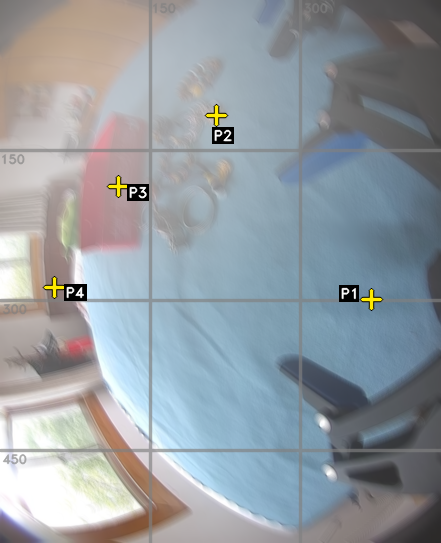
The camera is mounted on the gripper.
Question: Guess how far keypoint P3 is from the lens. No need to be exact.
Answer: 27 centimetres

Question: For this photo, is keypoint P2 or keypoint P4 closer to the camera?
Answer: keypoint P2

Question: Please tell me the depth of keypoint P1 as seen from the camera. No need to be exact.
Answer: 12 centimetres

